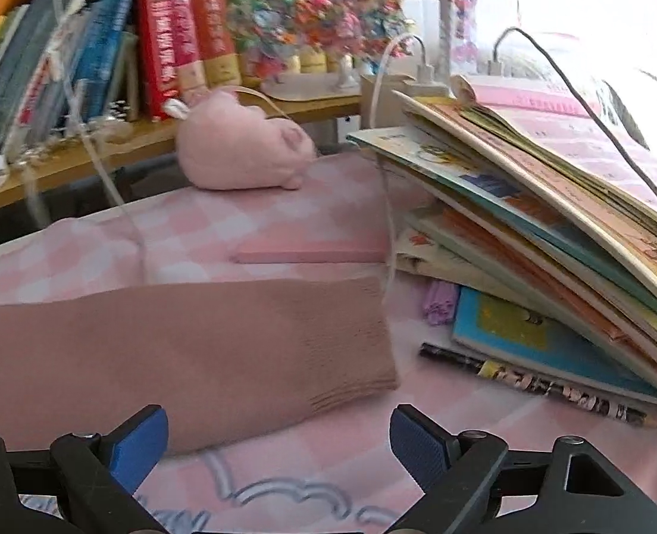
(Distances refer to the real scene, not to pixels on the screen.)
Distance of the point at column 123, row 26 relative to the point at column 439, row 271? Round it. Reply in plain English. roughly 36 centimeters
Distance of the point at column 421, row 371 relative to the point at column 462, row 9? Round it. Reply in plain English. roughly 38 centimeters
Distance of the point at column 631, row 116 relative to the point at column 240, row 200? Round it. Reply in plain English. roughly 79 centimeters
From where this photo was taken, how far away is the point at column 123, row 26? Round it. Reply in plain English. Its depth is about 35 centimeters.
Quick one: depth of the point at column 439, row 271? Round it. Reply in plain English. It's 24 centimeters away.
